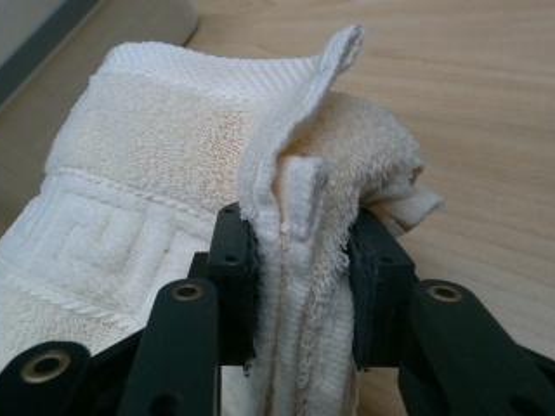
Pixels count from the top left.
- range point [309, 45] to point [474, 390] (cm): 24.9
- shallower of point [101, 21] and point [351, 177]: point [351, 177]
- point [498, 295] ↔ point [101, 21] distance (cm): 27.9
- point [498, 295] observed depth (cm): 14.0
- sensor-to-point [21, 120] distance (cm): 22.6
